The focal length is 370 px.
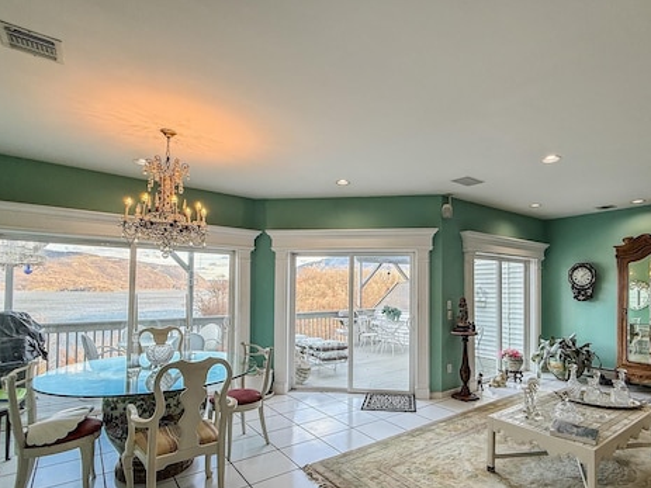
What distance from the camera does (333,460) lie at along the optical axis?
285cm

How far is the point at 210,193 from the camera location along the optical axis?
4.89m

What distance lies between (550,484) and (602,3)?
286 centimetres

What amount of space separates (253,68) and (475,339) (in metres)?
4.47

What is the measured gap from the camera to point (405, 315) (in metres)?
4.71

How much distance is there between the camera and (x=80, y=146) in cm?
357

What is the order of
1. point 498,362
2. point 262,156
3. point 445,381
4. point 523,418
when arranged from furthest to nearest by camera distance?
point 498,362, point 445,381, point 262,156, point 523,418

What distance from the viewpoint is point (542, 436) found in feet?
7.49

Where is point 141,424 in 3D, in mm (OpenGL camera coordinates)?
(-1082, -1086, -2266)

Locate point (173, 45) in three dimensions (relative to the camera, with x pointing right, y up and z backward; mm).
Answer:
(-725, 960, -2034)

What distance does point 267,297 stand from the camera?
503 centimetres

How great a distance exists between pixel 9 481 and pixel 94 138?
2.62m

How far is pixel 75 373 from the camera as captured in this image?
2970 mm

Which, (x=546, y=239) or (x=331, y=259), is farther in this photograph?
(x=546, y=239)

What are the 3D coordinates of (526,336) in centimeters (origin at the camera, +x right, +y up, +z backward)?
(337, -155, -569)

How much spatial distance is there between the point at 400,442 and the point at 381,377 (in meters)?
1.58

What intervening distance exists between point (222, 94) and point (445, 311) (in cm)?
348

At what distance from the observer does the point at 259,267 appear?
513 centimetres

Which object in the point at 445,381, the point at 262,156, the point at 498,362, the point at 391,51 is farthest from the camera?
the point at 498,362

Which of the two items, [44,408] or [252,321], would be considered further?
[252,321]

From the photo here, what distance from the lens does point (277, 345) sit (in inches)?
192

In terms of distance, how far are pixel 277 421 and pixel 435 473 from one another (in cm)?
178

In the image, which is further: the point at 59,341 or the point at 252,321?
the point at 252,321
